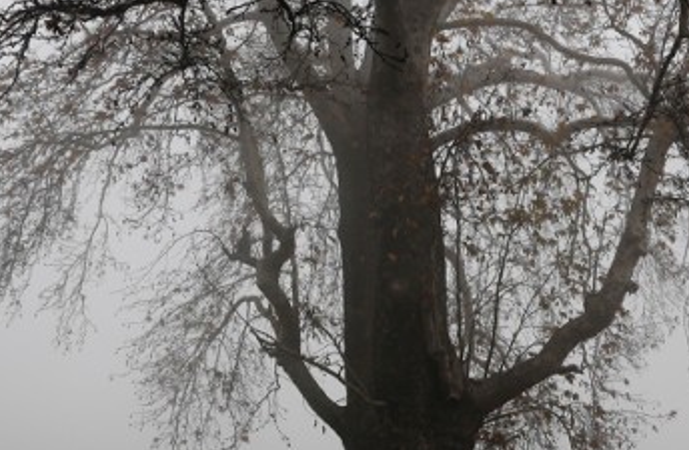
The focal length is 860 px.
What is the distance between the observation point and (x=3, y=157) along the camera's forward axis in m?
12.7

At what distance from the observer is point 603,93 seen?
1456 centimetres

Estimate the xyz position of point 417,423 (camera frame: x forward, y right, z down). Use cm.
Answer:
(944, 81, 219)

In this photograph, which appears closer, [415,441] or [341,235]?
[415,441]

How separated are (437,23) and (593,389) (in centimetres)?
566

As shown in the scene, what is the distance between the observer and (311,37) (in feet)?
21.1

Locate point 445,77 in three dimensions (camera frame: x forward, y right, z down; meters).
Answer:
(10.56, 1.25, -1.81)

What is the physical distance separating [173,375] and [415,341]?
7.18m

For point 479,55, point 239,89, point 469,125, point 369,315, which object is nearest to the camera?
point 239,89

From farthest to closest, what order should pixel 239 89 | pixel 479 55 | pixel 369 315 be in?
pixel 479 55, pixel 369 315, pixel 239 89

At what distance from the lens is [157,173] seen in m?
12.8

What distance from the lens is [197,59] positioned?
252 inches

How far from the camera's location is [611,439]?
41.7 ft

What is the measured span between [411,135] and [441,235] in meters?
1.21

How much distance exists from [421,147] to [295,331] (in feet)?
10.0

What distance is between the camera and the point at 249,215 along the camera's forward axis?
1398cm

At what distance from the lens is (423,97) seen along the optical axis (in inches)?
408

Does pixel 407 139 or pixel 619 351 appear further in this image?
pixel 619 351

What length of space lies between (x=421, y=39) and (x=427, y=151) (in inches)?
65.3

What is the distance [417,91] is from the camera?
10148mm

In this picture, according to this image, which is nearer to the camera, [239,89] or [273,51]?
[239,89]

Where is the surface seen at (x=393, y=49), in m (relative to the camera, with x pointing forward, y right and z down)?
(9.67, 0.56, -1.96)

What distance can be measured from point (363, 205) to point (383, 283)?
182cm
